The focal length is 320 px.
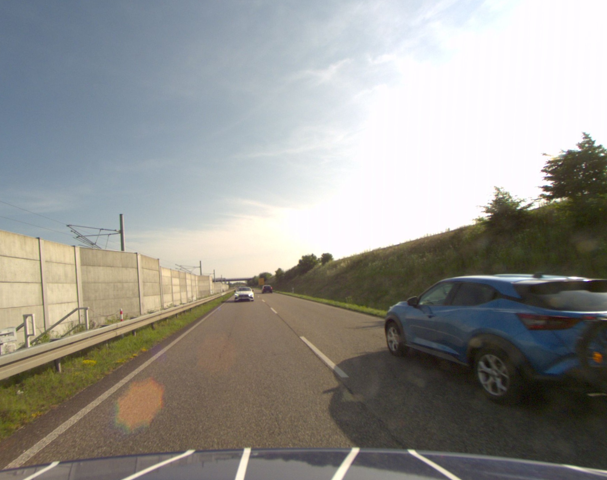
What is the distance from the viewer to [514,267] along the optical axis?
15.1 m

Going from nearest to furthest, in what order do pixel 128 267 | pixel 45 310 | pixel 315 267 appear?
pixel 45 310 → pixel 128 267 → pixel 315 267

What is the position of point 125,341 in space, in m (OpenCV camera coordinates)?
(-5.24, 2.94, 8.34)

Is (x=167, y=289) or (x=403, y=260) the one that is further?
(x=167, y=289)

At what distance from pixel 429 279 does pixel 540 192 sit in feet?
21.9

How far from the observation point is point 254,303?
27445 millimetres

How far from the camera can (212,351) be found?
25.4 feet

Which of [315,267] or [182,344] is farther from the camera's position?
[315,267]

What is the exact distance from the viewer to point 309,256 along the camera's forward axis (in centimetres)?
7185

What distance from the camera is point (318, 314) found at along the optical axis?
16819mm

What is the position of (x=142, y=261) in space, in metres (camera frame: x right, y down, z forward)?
(-11.49, 1.44, 21.03)

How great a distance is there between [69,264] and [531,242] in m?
22.1

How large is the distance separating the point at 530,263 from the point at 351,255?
109ft

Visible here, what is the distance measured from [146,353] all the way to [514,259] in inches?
609

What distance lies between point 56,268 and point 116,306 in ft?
16.5

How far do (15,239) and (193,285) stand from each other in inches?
1658

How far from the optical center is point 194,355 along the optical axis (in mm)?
7272

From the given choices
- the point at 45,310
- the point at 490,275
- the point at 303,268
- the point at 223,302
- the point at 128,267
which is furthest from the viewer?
the point at 303,268

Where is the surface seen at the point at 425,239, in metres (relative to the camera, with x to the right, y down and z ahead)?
(9.50, 0.18, 28.50)

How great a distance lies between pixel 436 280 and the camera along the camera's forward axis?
19.1 metres

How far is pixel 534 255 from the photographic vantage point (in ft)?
48.7

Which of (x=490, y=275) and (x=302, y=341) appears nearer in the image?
(x=302, y=341)

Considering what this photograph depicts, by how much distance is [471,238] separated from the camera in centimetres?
2098
